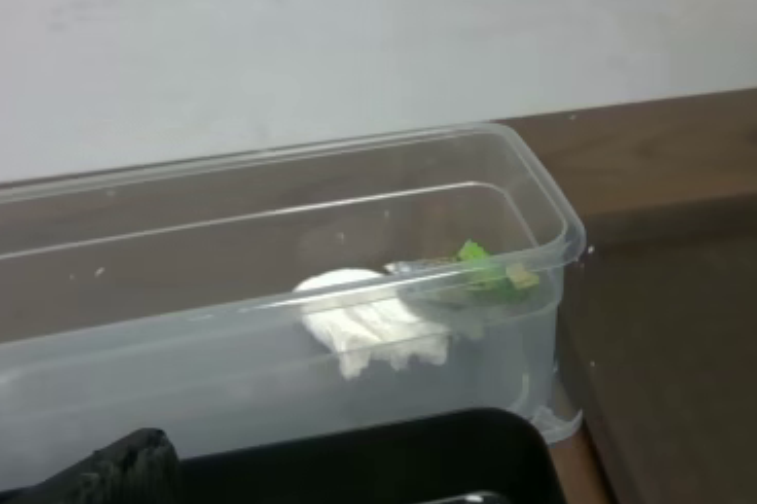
Q: In the left-right direction, how far is the white tissue from the fingers?
A: It's 3.8 centimeters to the left.
Q: Please estimate how far the white tissue lies ahead of the gripper tips along its pointing axis.
A: 14.5 centimeters forward.
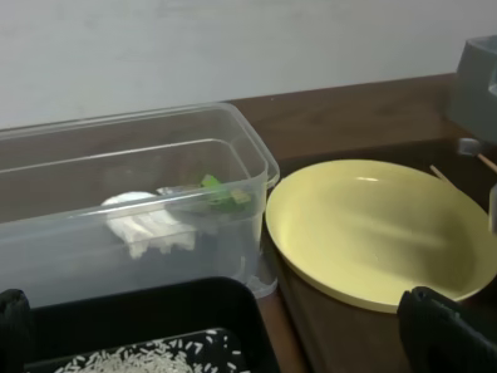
Q: In the left-right direction, how far is the black tray at [170, 312] from the fingers?
A: It's 2.8 centimeters to the left.
Q: Please estimate how far the black tray at [170, 312] lies ahead of the gripper tips along its pointing axis.
A: 12.8 centimeters forward.
